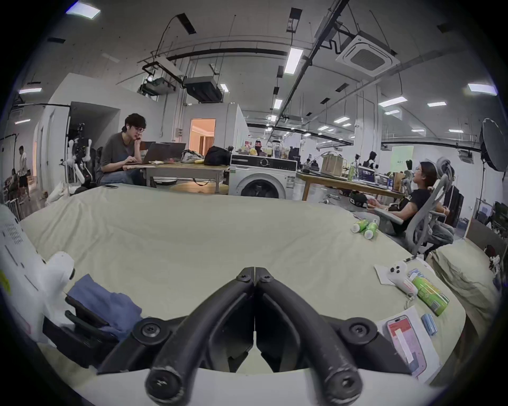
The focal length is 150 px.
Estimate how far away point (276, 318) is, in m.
0.065
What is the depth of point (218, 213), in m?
0.653
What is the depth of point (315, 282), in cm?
29.7
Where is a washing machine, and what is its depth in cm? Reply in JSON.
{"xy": [260, 176], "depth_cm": 130.5}
